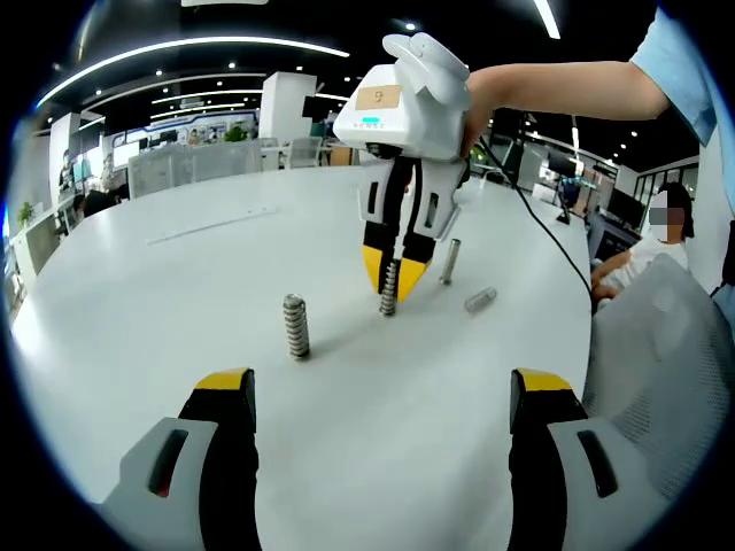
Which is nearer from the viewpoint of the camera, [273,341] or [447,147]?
[447,147]

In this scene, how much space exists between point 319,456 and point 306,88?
19.778 feet

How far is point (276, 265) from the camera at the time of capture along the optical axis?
298 mm

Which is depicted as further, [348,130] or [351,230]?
[351,230]

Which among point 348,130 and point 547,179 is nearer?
point 348,130

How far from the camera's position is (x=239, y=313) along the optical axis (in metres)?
0.211

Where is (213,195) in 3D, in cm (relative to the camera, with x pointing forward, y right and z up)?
(58.3, -49.0, 21.8)

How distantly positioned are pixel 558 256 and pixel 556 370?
399 mm

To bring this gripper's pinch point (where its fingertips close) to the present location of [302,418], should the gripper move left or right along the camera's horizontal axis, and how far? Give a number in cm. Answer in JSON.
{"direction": "left", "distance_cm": 5.3}

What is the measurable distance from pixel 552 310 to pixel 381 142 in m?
0.312

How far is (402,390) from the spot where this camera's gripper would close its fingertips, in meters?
0.061

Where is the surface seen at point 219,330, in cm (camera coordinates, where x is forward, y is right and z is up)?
(18.8, -14.7, -5.8)

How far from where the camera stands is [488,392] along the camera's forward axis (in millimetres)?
165

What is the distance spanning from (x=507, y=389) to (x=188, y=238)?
504mm

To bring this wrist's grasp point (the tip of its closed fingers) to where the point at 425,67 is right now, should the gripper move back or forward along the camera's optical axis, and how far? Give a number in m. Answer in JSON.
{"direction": "back", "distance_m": 0.026}

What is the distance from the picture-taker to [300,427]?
129 millimetres

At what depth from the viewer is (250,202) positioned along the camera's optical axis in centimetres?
53.1

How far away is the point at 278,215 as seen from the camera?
462 mm

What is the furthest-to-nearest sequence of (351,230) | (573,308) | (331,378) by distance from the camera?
(351,230), (573,308), (331,378)

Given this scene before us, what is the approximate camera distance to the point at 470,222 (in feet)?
1.879

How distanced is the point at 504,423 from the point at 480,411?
0.023 m

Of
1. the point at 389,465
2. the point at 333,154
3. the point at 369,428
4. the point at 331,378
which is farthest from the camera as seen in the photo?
the point at 333,154

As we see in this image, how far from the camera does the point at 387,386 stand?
0.552 ft

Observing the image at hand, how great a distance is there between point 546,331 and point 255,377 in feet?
0.999

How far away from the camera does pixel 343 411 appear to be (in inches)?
5.72

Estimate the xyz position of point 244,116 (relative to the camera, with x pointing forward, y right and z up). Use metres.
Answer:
(4.661, -3.416, 3.913)

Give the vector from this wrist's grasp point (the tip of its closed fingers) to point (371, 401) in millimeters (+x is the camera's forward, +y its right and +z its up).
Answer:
(39, -7, -36)
